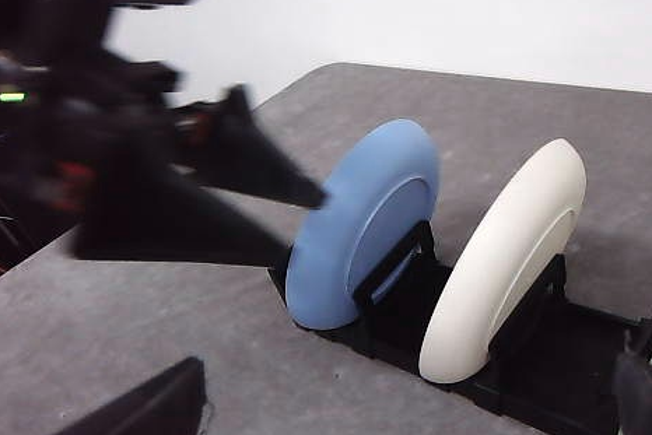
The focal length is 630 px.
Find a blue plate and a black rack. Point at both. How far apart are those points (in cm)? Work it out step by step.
Blue plate: at (381, 188), depth ≈ 48.5 cm
Black rack: at (546, 376), depth ≈ 49.4 cm
Offset across the image ≈ 19.5 cm
Depth offset = 49.4 − 48.5 = 0.9 cm
Distance = √(offset across the image² + depth offset²) = √(19.5² + 0.9²) = 19.5 cm
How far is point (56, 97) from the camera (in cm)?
26.2
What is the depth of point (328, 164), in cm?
85.7
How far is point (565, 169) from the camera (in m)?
0.400
